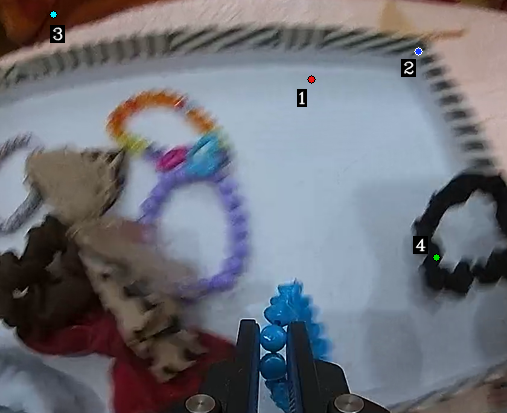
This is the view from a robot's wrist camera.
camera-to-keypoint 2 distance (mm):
241
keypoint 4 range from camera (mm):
171
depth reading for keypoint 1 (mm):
246
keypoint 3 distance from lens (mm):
221
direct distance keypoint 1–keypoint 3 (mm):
197
